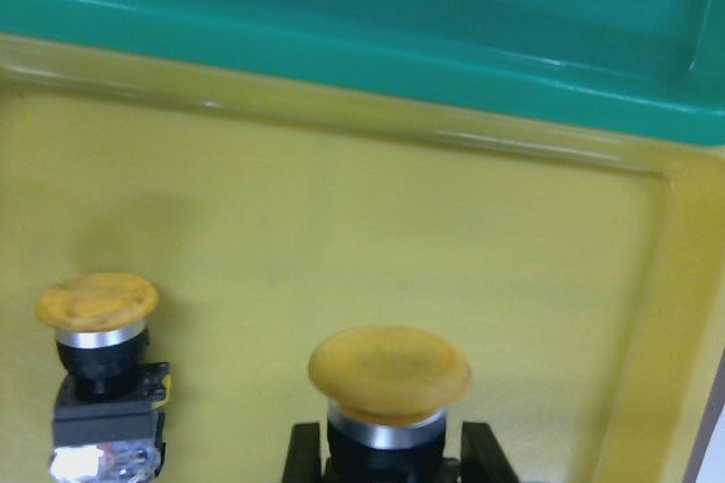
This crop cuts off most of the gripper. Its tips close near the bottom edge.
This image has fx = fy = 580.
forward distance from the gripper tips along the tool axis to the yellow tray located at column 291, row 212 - 0.072 m
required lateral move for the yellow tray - Left
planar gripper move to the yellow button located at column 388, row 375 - 0.002 m to the left, then 0.029 m up
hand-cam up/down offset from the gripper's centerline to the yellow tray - 0.067 m up
